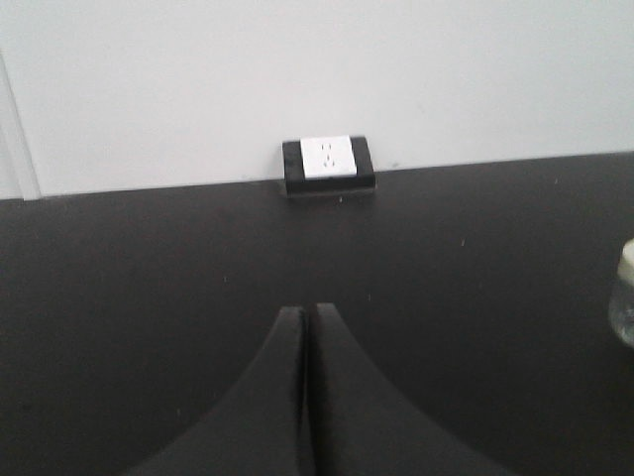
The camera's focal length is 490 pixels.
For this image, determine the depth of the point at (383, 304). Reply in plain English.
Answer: From the viewpoint of this photo, the point at (383, 304) is 0.501 metres away.
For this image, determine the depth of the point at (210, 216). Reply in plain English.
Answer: From the viewpoint of this photo, the point at (210, 216) is 0.734 metres away.
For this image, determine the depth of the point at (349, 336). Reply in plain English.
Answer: From the viewpoint of this photo, the point at (349, 336) is 0.097 metres away.
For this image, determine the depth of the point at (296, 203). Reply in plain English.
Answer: From the viewpoint of this photo, the point at (296, 203) is 0.762 metres away.
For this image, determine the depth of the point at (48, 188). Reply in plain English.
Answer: From the viewpoint of this photo, the point at (48, 188) is 0.851 metres away.
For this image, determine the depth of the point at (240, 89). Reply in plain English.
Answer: From the viewpoint of this photo, the point at (240, 89) is 0.813 metres away.
